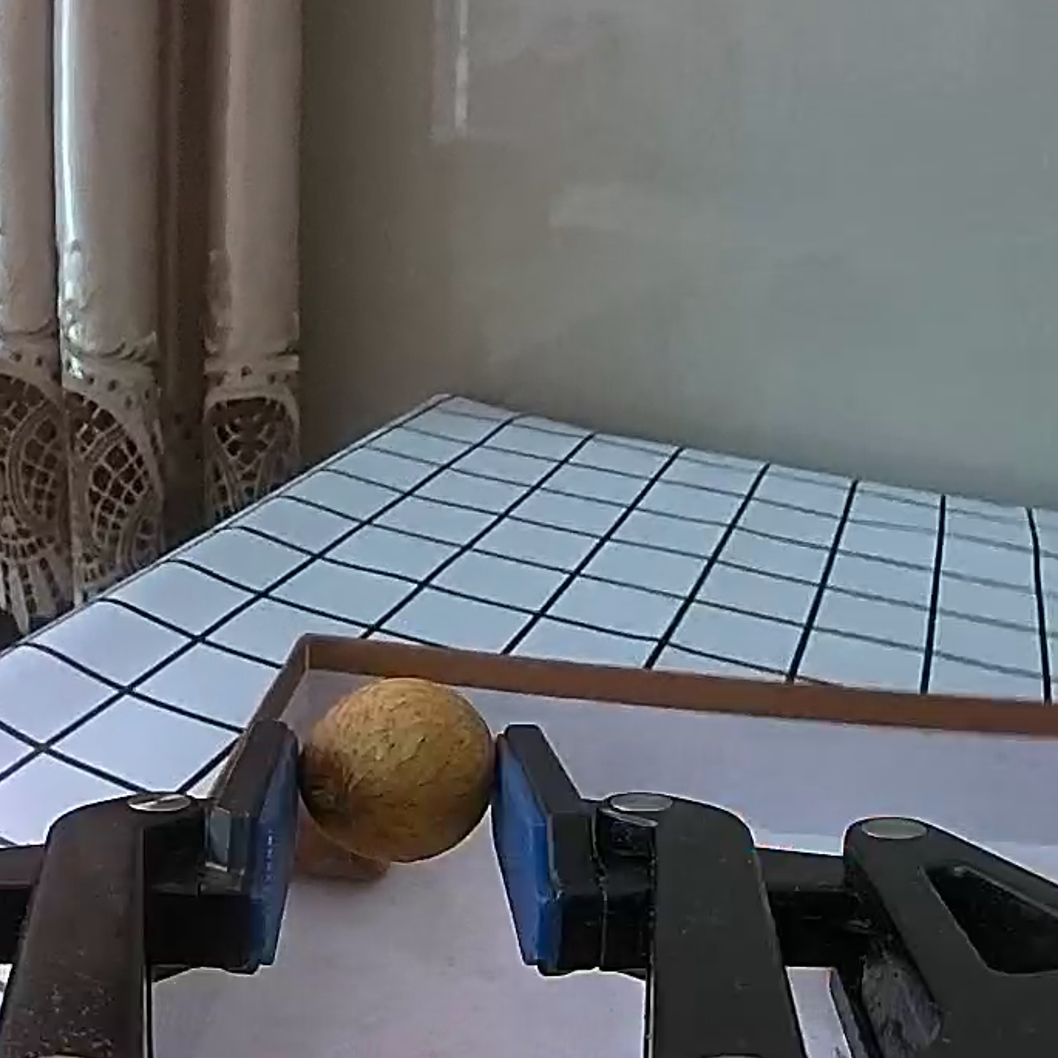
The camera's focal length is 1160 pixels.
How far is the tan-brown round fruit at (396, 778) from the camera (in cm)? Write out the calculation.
True size ≈ 2.4 cm
Edge pixels: (395, 865), (398, 678)
Size in the image = sqrt((398 - 395)^2 + (865 - 678)^2) = 187 px
Depth = focal length * true size / size in the image = 1160 * 2.4 / 187 = 14.9 cm
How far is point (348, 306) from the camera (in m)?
0.693
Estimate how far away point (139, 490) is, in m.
0.627
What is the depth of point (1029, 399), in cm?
52.5
